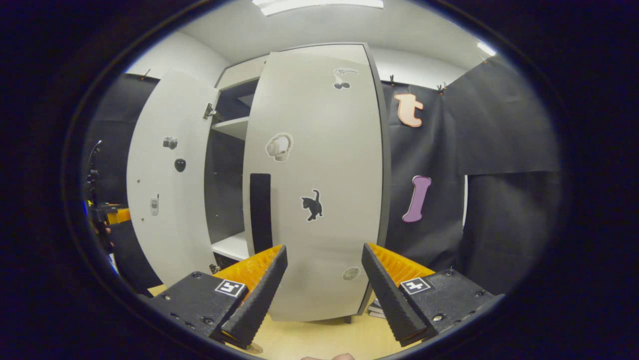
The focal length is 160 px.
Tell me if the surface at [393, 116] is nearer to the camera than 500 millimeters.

no

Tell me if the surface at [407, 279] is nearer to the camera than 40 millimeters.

no

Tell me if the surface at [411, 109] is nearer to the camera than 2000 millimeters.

yes

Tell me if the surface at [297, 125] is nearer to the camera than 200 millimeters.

no

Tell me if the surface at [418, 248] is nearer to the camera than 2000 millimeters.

yes

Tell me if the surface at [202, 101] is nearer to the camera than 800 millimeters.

yes

